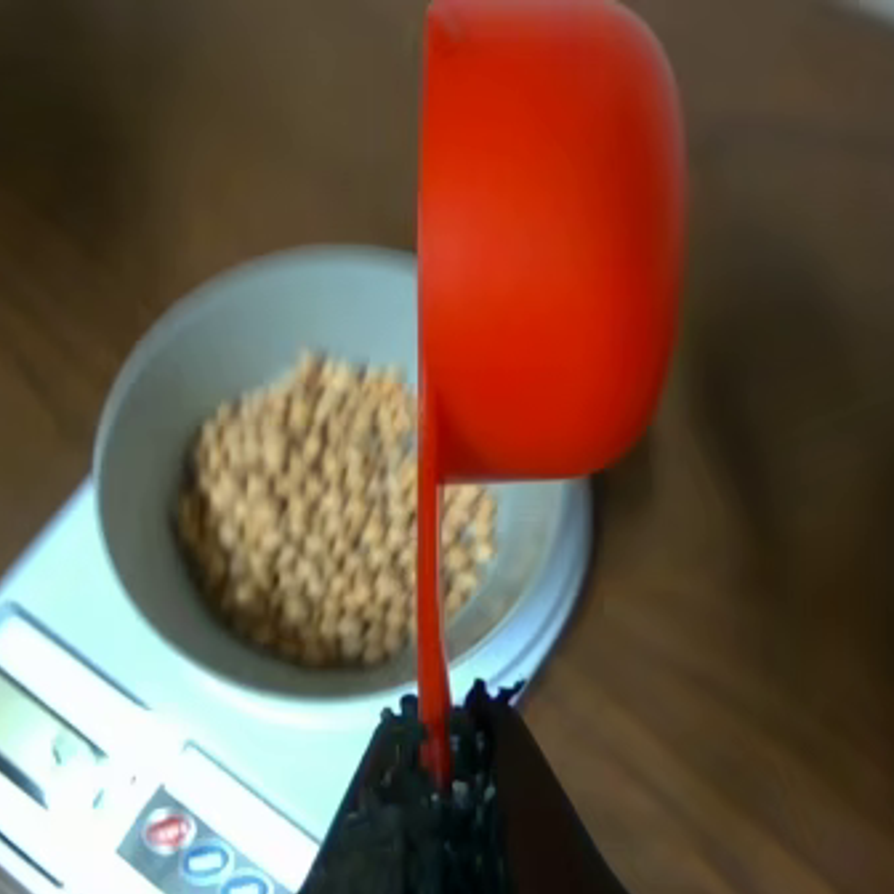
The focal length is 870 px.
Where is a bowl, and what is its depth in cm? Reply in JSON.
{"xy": [323, 296], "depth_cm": 24.9}
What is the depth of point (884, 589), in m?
0.30
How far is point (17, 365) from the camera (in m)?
0.33
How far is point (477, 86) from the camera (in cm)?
9.0
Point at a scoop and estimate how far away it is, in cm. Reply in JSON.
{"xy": [554, 174], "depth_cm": 8.9}
